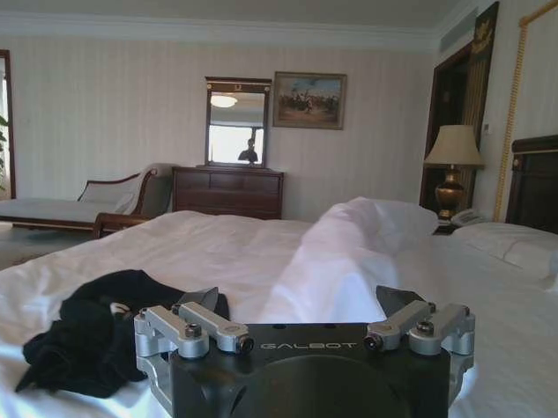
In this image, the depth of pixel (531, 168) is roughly 2.01 m.
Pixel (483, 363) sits 0.67 m from the camera.
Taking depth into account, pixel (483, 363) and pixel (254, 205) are 3.00 m apart.
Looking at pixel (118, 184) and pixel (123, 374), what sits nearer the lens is pixel (123, 374).
